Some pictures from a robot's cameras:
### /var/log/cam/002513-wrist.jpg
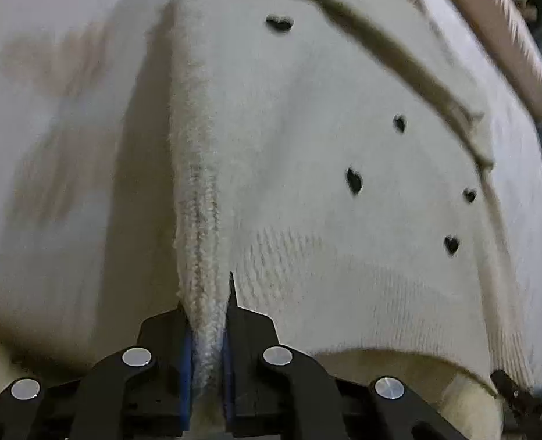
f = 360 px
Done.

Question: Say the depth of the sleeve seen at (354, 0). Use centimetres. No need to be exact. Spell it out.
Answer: Thirty-five centimetres

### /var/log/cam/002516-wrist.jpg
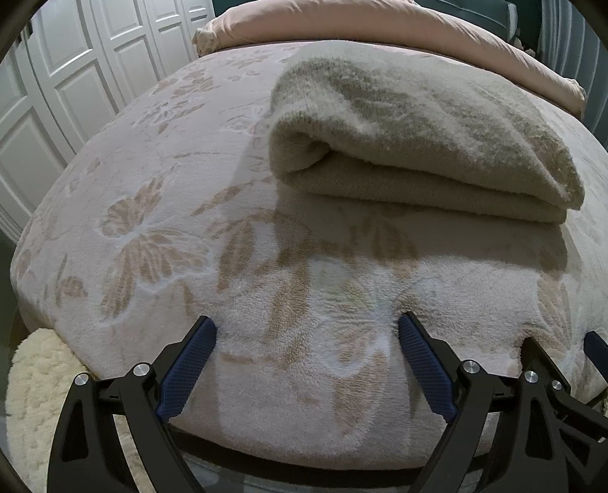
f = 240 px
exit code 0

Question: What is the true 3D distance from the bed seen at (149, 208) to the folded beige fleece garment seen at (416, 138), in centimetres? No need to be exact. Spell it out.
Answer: Nineteen centimetres

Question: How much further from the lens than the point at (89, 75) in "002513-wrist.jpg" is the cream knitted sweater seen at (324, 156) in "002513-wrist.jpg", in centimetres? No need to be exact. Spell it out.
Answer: Nine centimetres

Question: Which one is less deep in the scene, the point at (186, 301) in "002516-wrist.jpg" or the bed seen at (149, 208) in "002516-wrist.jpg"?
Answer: The point at (186, 301) in "002516-wrist.jpg"

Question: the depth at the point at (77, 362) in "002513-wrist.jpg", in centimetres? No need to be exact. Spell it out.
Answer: Fourteen centimetres

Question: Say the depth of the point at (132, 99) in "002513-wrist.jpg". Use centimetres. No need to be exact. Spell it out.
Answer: Eighteen centimetres

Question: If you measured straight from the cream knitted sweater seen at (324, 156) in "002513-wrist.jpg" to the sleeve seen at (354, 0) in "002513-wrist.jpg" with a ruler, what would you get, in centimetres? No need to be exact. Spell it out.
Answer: Twenty-three centimetres

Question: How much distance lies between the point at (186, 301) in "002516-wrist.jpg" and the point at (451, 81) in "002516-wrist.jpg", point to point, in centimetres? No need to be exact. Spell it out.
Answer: Twenty-five centimetres

